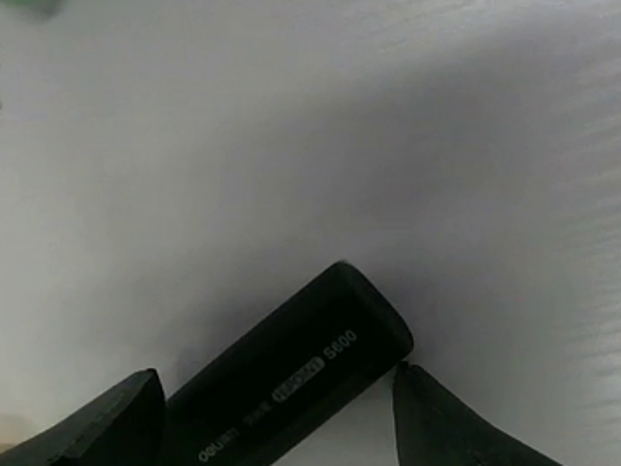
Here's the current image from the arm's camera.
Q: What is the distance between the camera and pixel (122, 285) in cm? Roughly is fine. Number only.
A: 16
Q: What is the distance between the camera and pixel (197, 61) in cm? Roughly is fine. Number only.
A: 14
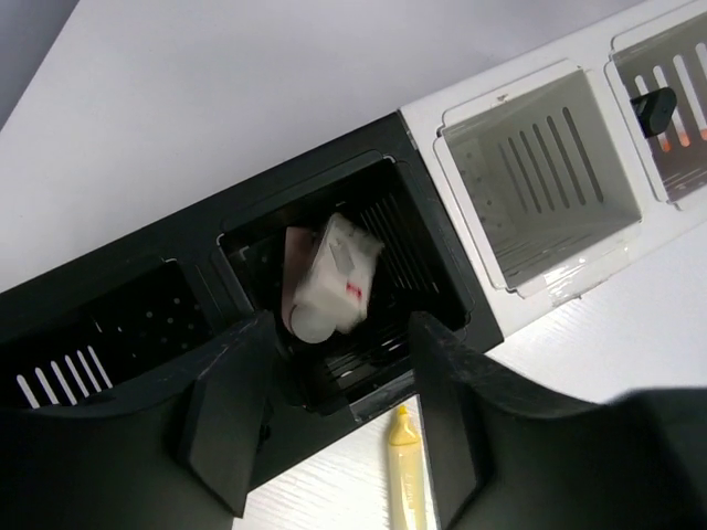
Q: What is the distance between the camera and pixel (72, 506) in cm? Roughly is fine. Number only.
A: 5
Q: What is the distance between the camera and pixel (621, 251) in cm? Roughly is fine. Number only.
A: 19
